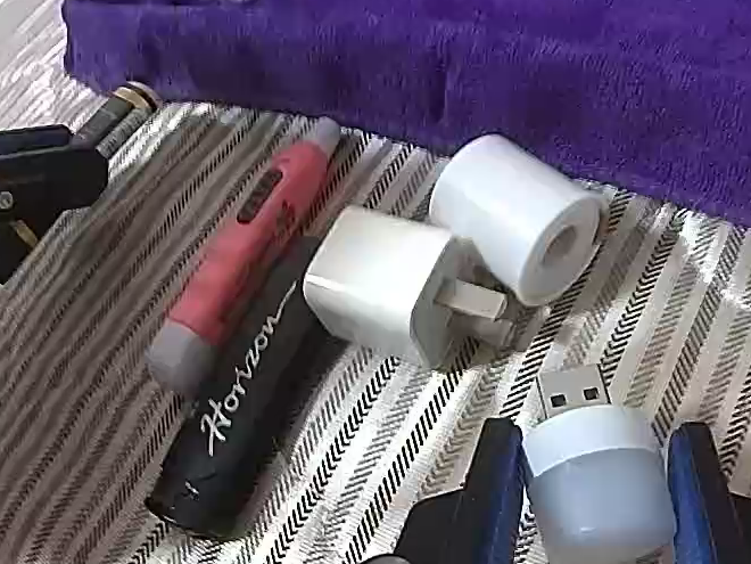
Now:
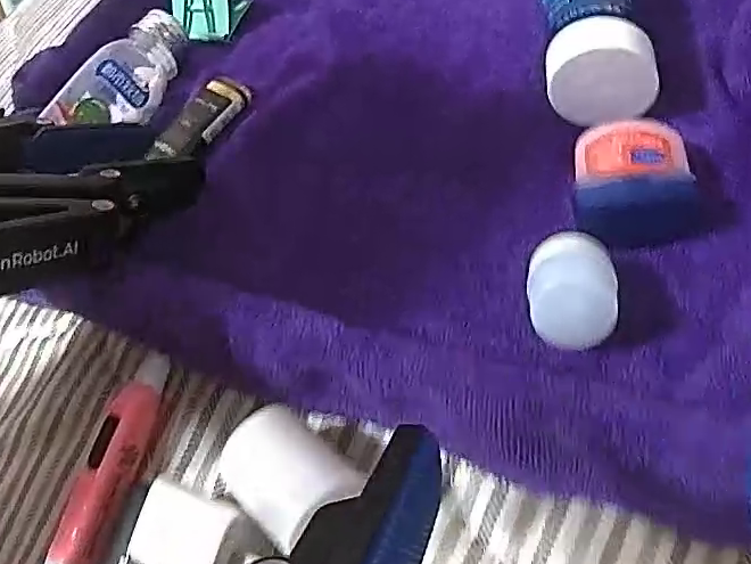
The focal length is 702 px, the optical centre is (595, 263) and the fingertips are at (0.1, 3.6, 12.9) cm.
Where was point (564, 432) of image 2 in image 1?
out of view
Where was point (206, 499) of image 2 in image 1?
[412, 223]
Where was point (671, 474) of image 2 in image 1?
out of view
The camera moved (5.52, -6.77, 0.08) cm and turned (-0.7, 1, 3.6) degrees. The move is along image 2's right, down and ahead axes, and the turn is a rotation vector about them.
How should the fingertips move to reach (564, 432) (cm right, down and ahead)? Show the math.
Same point in image 1: out of view, so can't triangulate
Estimated depth ≈ 14.9 cm
Right of the camera = (x - centre x) · depth / focal length = (564 - 595) · 14.9 / 702 = -0.7 cm
Down from the camera = (y - centre y) · depth / focal length = (432 - 263) · 14.9 / 702 = 3.6 cm
Offset = (right, down, depth) - fingertips = (-0.7, 3.6, 14.9) - (0.1, 3.6, 12.9) = (-0.8, 0.0, 2.0) cm
Between the fingers? no
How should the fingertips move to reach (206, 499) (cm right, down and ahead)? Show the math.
Same point in image 1: (412, 223)
Lens distortion: too large to triangulate
Estimated depth ≈ 15.0 cm
Right of the camera ≈ -9.8 cm
Down from the camera ≈ 5.9 cm
Offset = (right, down, depth) - fingertips = (-9.8, 5.9, 15.0) - (0.1, 3.6, 12.9) = (-9.9, 2.3, 2.1) cm
Between the fingers? no
